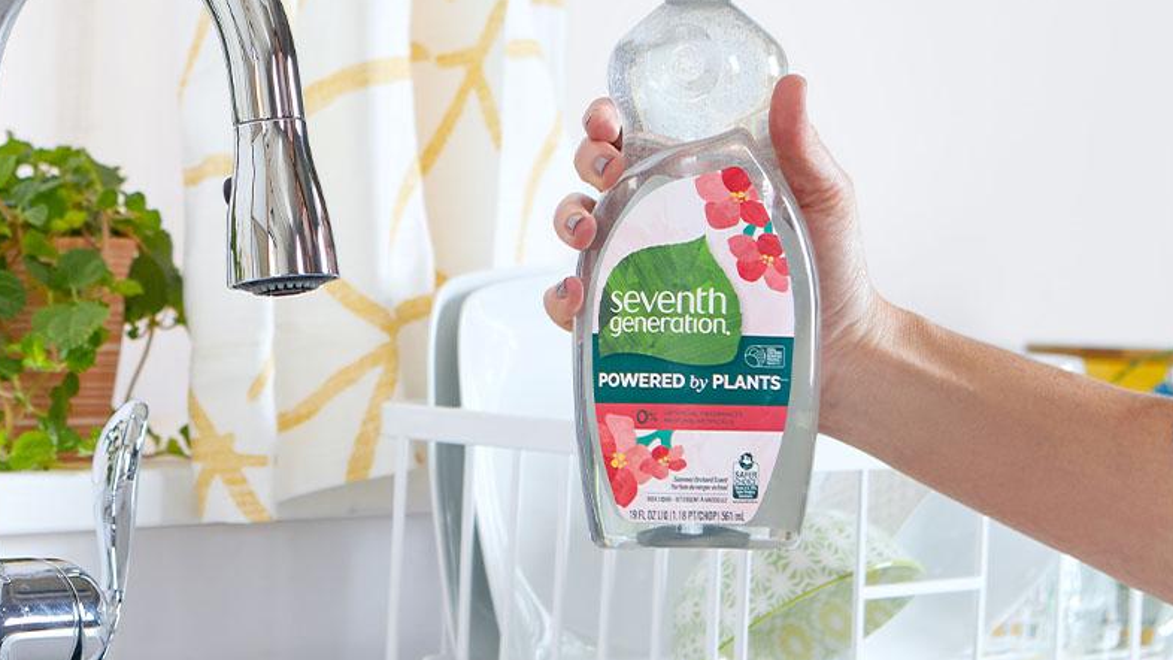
Where along the depth axis is the clear plastic bottle located at <697, 285>, counting from the camera? Round it. Reply in plain English.
That's 1.2m.
The green patterned bowl: more than 1m from the lens or not? Return a boolean.
True
What is the distance between the camera and pixel <329, 453>? Round it. Reply in plain English.
About 1.6m.
State how much farther from the camera pixel <484, 167> is than pixel <244, 224>. Round it. Reply in plain English.
Pixel <484, 167> sits 0.6m further back.
dist pixel <484, 167> to the clear plastic bottle located at <697, 285>? Round it. Reply in plain English.
About 0.5m.
The green patterned bowl located at <790, 604> and pixel <351, 454>: distance? Round it. Reply in plain English.
0.3m
Tell me the distance between the camera and pixel <351, 454>. Round it. Reply in plain English.
It's about 1.6m away.
how far between pixel <244, 224> and pixel <329, 453>
Round it. Reply in plain English.
About 0.5m apart.
